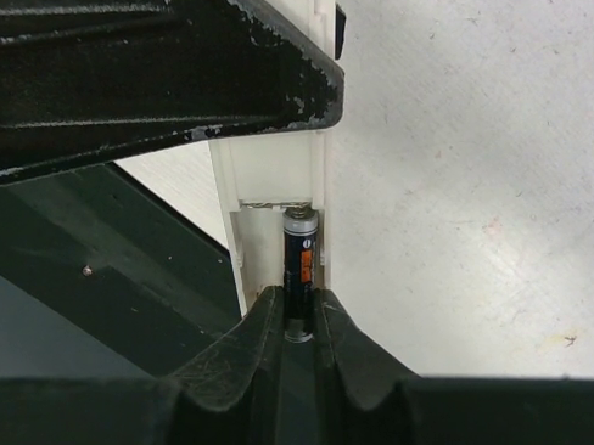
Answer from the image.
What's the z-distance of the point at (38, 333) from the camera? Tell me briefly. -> The camera is separated from the point at (38, 333) by 37.5 centimeters.
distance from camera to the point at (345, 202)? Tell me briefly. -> The camera sees the point at (345, 202) at a depth of 28.3 centimeters.
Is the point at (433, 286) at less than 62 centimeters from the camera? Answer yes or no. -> yes
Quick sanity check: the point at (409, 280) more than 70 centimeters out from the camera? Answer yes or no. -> no
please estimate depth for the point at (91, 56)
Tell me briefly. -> The point at (91, 56) is at a depth of 8.6 centimeters.
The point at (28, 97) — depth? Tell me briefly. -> Seen from the camera, the point at (28, 97) lies at a depth of 9.0 centimeters.
